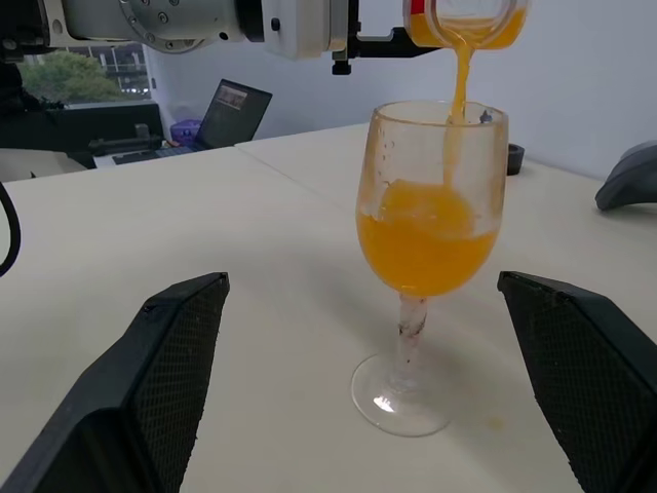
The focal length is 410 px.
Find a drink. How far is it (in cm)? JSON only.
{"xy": [423, 247], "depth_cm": 17.7}
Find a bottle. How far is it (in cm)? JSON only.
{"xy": [434, 28], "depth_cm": 17.3}
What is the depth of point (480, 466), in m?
0.213
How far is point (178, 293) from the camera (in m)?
0.082
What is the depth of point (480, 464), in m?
0.214
